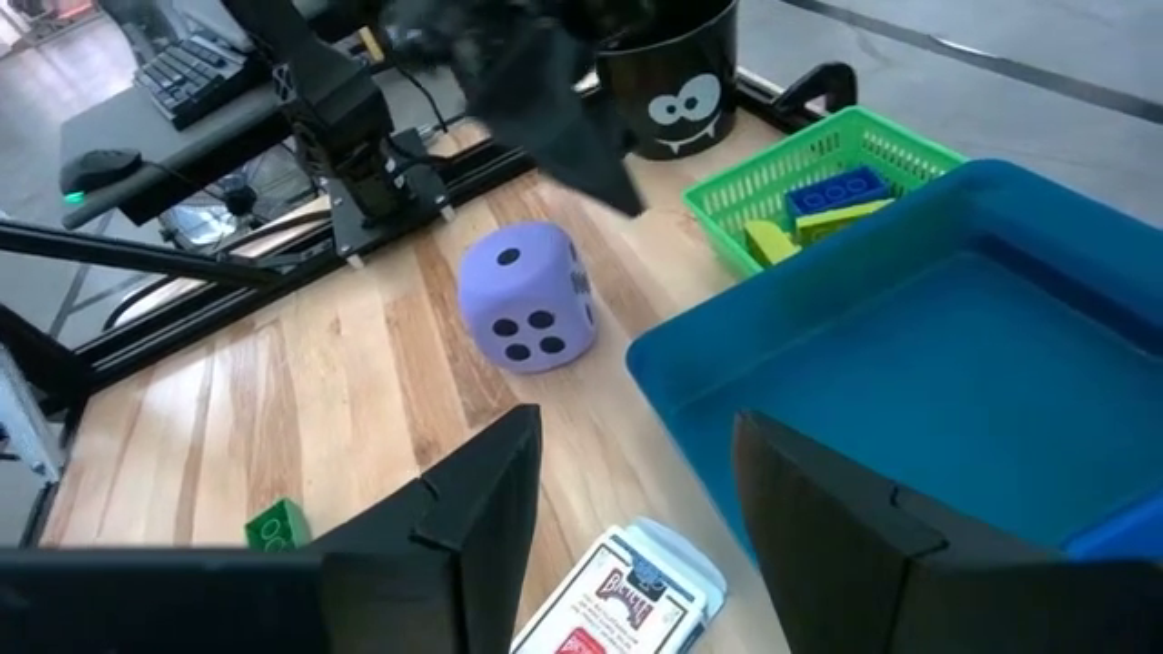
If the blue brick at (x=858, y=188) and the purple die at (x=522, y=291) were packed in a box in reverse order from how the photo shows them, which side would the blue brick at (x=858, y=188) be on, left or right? left
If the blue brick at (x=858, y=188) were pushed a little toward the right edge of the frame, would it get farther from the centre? yes
